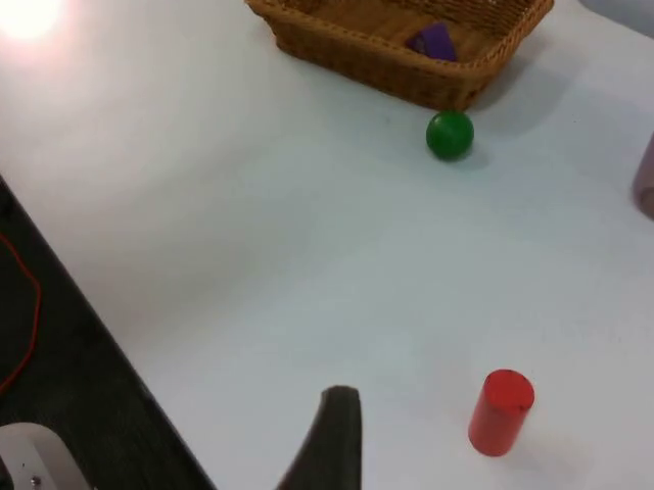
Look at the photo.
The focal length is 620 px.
point [440, 191] z distance from camera (millimetres) = 564
point [426, 135] z distance from camera (millimetres) = 590
point [438, 216] z distance from camera (millimetres) = 543
point [253, 382] z distance from camera (millimetres) = 438
point [284, 451] z distance from camera (millimetres) = 405
point [522, 468] z distance from camera (millimetres) = 396
